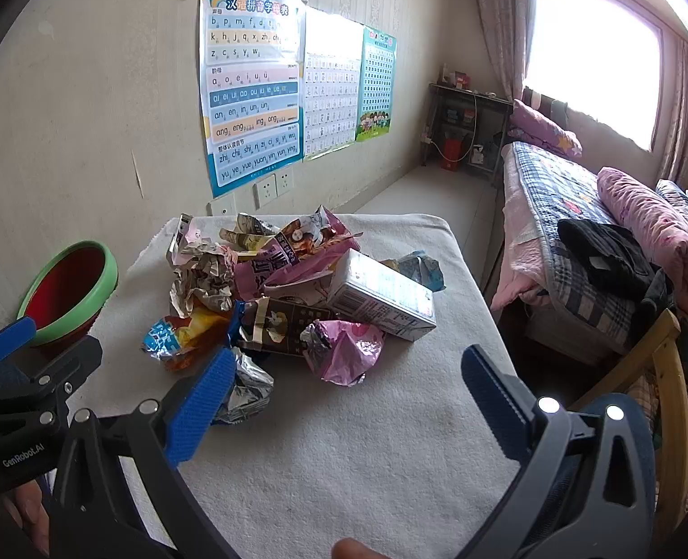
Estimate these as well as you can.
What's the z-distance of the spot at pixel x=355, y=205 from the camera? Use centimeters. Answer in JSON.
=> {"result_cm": 141.2}
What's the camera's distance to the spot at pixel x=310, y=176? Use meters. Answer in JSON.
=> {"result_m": 1.007}
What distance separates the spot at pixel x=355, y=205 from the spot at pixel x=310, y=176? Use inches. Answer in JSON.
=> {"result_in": 17.6}
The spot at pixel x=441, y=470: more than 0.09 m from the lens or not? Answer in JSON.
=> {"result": true}
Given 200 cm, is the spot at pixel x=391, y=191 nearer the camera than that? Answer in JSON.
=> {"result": true}
